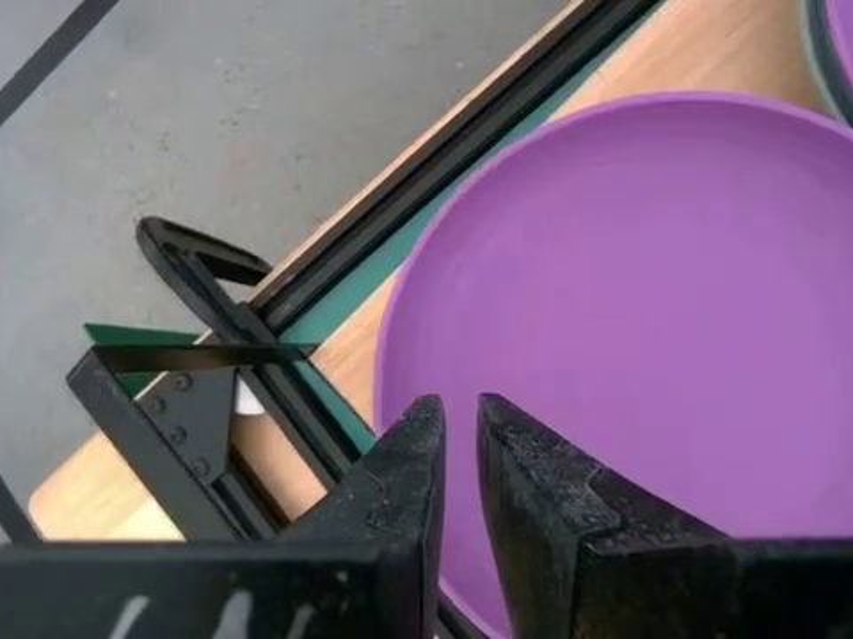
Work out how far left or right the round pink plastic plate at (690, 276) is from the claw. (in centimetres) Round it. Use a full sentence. The side-to-side move that centers the gripper on the round pink plastic plate at (690, 276) is 10 cm right.
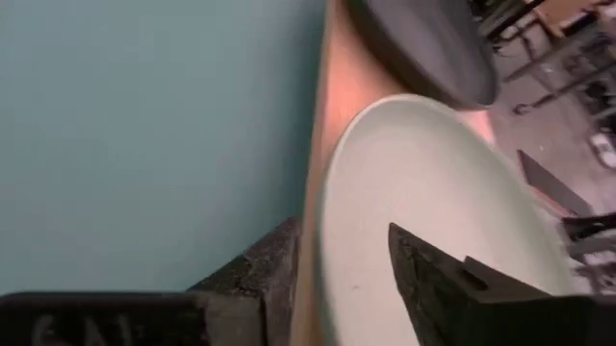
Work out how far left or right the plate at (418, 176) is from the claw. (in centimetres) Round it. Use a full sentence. The side-to-side move that centers the gripper on the plate at (418, 176) is 6 cm right.
